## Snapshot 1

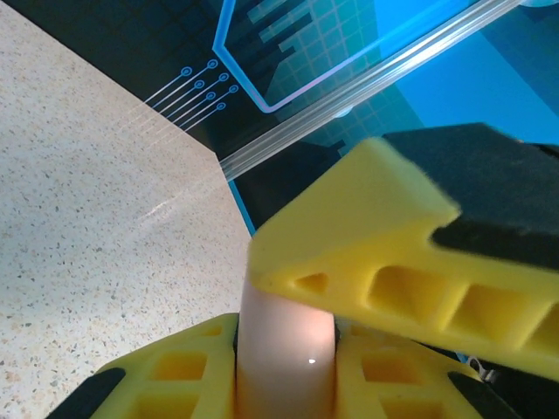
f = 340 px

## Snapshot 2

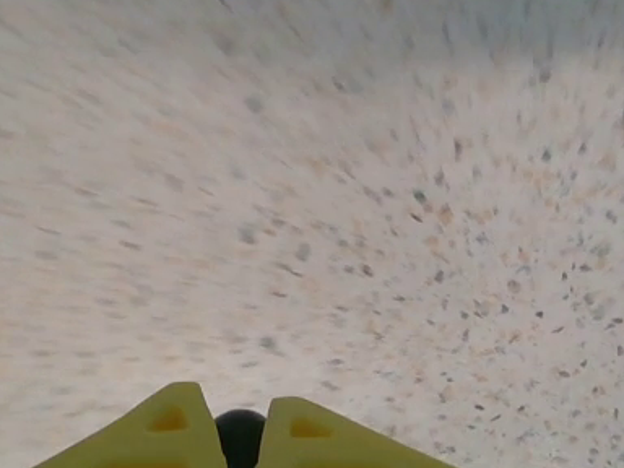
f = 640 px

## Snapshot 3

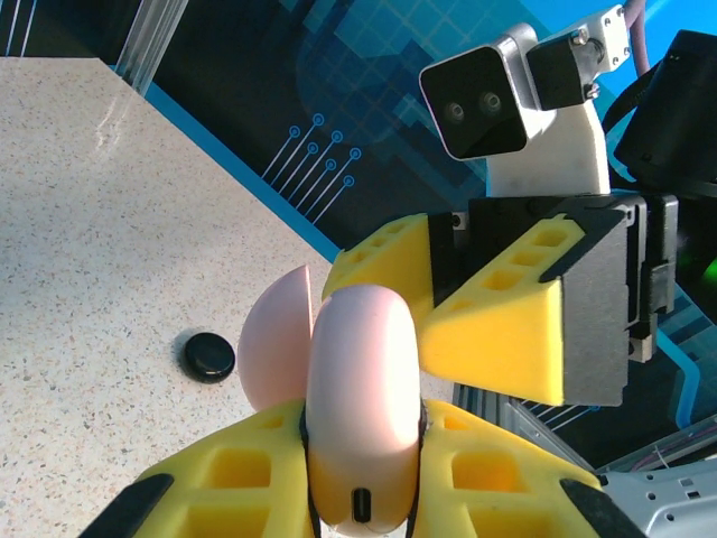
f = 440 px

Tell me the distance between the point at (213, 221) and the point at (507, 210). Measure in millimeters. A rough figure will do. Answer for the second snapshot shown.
79
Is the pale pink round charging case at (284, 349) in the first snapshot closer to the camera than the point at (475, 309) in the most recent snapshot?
Yes
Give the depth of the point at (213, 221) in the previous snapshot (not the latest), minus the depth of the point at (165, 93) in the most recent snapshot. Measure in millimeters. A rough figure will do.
-513
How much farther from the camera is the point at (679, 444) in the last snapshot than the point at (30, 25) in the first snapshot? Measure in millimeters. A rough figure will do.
302
